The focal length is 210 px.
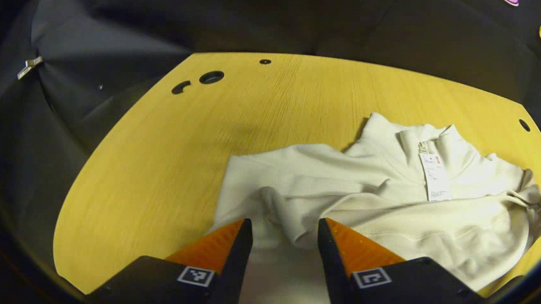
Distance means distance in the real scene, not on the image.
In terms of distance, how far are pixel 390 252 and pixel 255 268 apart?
120 mm

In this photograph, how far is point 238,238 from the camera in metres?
0.116

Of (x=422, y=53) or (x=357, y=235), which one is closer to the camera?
(x=357, y=235)

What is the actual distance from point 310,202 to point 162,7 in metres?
0.517

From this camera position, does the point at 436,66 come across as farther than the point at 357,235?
Yes

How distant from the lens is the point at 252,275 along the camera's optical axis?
0.496 feet

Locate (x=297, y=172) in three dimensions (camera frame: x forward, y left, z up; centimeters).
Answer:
(21.8, -2.9, -2.5)

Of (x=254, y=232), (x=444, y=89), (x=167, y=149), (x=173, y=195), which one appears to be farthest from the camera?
(x=444, y=89)

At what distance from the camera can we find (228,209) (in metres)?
0.199

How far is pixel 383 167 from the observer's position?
0.682ft

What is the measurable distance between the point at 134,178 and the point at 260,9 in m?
0.398

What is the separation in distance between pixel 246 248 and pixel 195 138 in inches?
8.01

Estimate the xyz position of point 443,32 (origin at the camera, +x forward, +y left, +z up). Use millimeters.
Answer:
(220, -340, 259)

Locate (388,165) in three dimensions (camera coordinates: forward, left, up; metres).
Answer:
(0.209, -0.136, -0.021)

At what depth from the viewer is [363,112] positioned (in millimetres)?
286

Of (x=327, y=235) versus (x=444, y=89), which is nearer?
(x=327, y=235)

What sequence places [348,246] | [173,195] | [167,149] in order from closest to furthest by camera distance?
[348,246], [173,195], [167,149]

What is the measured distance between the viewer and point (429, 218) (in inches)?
5.88

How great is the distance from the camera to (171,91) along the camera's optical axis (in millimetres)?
366

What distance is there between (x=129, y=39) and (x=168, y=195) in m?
0.507

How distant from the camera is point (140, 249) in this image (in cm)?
17.2

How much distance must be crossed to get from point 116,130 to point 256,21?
371mm

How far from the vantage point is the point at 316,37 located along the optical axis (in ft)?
1.156
